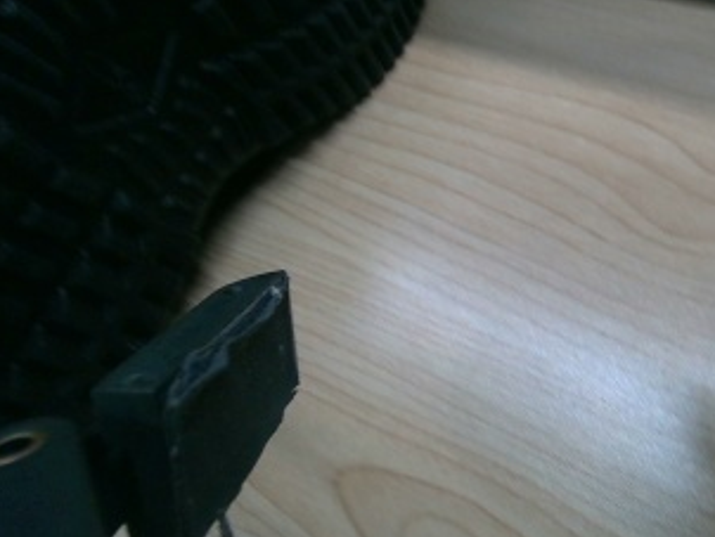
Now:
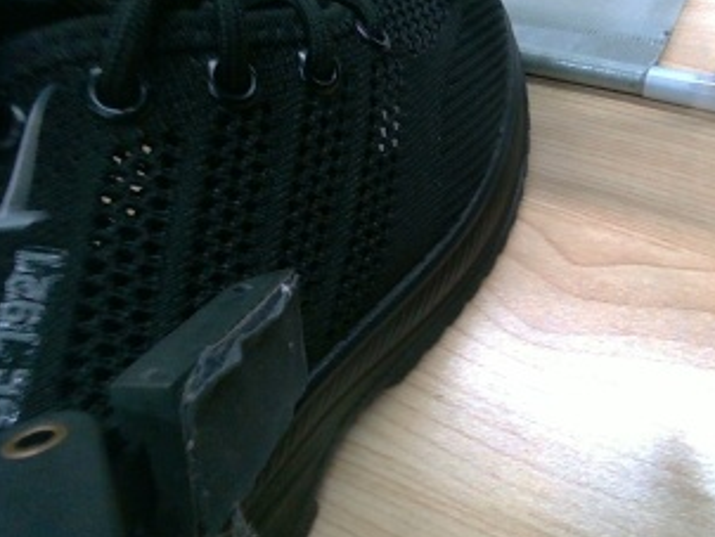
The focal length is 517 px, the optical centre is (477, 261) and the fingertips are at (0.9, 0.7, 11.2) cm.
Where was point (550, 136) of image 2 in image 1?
[680, 50]
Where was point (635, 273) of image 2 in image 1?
out of view
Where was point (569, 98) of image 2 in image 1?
[701, 14]
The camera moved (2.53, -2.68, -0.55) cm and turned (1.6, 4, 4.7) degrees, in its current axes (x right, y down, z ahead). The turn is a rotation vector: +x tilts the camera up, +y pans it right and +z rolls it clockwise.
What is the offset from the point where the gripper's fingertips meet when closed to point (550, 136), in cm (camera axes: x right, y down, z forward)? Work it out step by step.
Same point in image 1: (680, 50)
Lens distortion: small
Without the rotation = (680, 50) rotated by (-1.6, -4, -4.7) degrees = (621, 57)
Shift in y = 57 − 136 = -79 px
Pixels from centre = 57 − 261 = -204 px
Depth = (focal length × move down − pixels from centre × move ahead) / shift = (517 × (-2.68) − (-204) × (-0.55)) / (-79) = (-1385.56 − 112.2) / (-79) = -1497.76 / (-79) = 19.0 cm
Right of the camera = (x − centre x) × depth / focal length = (550 − 477) × 19.0 / 517 = 2.7 cm
Down from the camera = (y − centre y) × depth / focal length = (136 − 261) × 19.0 / 517 = -4.6 cm
Offset = (right, down, depth) − fingertips = (2.7, -4.6, 19.0) − (0.9, 0.7, 11.2) = (1.8, -5.3, 7.8) cm
Between the fingers? no
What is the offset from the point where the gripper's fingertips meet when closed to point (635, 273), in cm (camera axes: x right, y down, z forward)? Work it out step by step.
Same point in image 1: out of view, so can't triangulate
Depth ≈ 15.4 cm
Right of the camera = (x − centre x) × depth / focal length = (635 − 477) × 15.4 / 517 = 4.7 cm
Down from the camera = (y − centre y) × depth / focal length = (273 − 261) × 15.4 / 517 = 0.4 cm
Offset = (right, down, depth) − fingertips = (4.7, 0.4, 15.4) − (0.9, 0.7, 11.2) = (3.8, -0.3, 4.2) cm
Between the fingers? no
